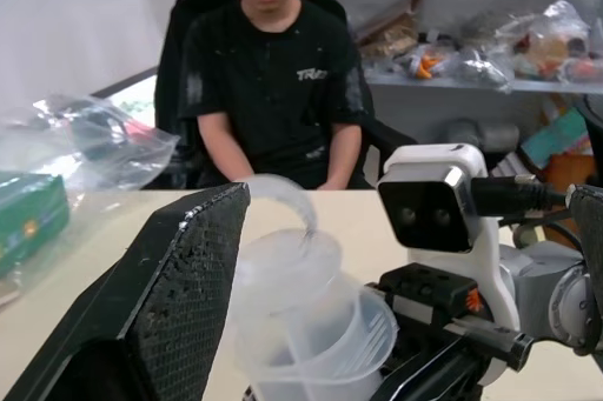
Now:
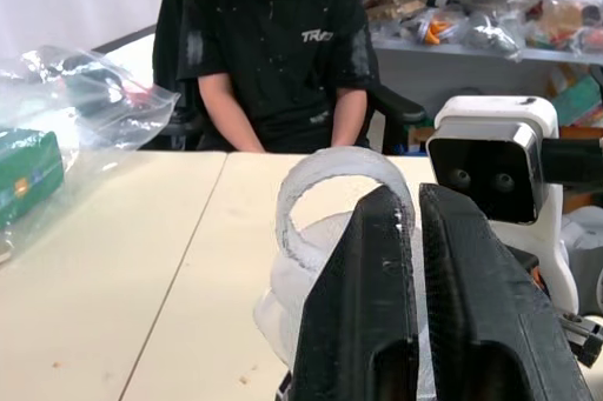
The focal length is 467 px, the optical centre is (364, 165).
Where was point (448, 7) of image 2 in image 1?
[439, 42]
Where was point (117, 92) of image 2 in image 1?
[120, 136]
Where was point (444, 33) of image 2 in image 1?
[435, 68]
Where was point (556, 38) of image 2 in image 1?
[544, 69]
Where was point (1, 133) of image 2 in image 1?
[13, 179]
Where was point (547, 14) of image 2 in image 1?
[533, 47]
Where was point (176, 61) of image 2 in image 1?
[176, 101]
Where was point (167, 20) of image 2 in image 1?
[168, 63]
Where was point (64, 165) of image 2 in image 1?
[70, 206]
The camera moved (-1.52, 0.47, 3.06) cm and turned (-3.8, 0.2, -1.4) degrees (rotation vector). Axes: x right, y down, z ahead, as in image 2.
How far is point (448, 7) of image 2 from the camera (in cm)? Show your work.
In image 1: (439, 42)
Lens distortion: small
Corrected for the turn = (439, 42) rotated by (3.8, -0.2, 1.4) degrees = (442, 10)
Disparity in x = 442 - 448 = -6 px, too small to triangulate
Estimated depth ~ 152.1 cm
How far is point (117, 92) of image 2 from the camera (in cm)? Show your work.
In image 1: (120, 136)
Lens distortion: small
Corrected for the turn = (120, 136) rotated by (3.8, -0.2, 1.4) degrees = (117, 99)
Disparity in y = 99 - 92 = 7 px, too small to triangulate
Estimated depth ~ 55.4 cm
